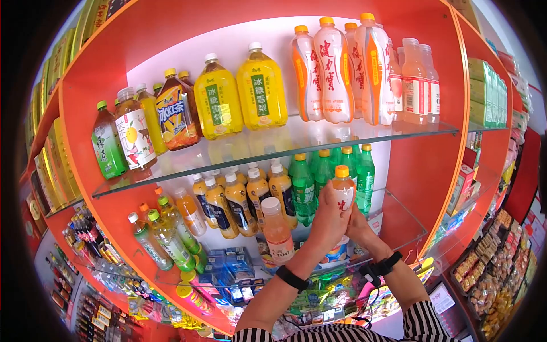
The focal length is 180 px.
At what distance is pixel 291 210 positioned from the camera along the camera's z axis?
0.511m

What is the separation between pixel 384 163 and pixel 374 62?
47.4 centimetres

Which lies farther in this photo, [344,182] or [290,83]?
[290,83]

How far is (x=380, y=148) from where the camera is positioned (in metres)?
0.590

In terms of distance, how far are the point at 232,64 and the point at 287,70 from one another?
173 mm

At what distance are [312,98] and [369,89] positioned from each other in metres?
0.125

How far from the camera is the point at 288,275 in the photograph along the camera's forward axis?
273 mm

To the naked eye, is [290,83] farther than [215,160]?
Yes

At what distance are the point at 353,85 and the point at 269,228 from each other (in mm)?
366

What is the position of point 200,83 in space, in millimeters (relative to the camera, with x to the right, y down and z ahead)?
(-175, -187, 290)

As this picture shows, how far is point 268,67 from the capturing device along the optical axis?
0.987ft

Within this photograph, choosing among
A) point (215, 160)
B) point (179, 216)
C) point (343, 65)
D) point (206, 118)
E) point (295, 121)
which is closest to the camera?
point (343, 65)

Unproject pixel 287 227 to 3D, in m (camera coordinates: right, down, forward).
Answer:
(0.002, 0.121, 0.390)

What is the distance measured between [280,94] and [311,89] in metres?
0.066

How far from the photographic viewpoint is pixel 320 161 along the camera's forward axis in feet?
1.543

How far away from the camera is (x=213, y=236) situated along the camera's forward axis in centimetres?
71.4

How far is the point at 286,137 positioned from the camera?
15.09 inches

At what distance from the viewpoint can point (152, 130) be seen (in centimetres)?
32.1

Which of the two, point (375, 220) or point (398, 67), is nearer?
point (398, 67)

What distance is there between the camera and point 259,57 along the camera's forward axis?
312 mm

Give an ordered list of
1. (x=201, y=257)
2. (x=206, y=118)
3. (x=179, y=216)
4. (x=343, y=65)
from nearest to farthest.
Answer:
(x=343, y=65) → (x=206, y=118) → (x=179, y=216) → (x=201, y=257)

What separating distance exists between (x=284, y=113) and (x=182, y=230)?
0.426 meters

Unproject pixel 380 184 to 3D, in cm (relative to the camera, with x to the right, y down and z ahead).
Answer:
(39.9, 4.0, 66.3)
